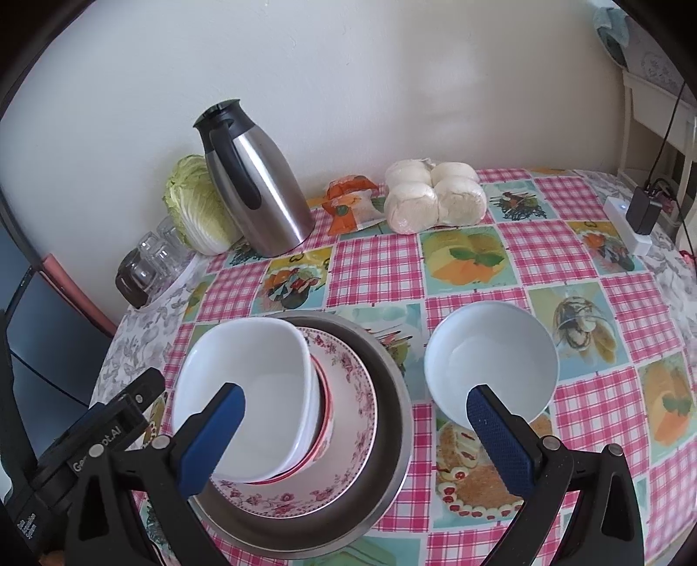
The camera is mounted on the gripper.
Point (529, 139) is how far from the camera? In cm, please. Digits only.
38.7
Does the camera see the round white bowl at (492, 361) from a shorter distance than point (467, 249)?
yes
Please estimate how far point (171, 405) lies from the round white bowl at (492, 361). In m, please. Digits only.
0.420
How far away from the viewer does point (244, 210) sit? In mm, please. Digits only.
377
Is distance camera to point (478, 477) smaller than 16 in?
yes
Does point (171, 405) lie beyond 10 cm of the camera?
yes
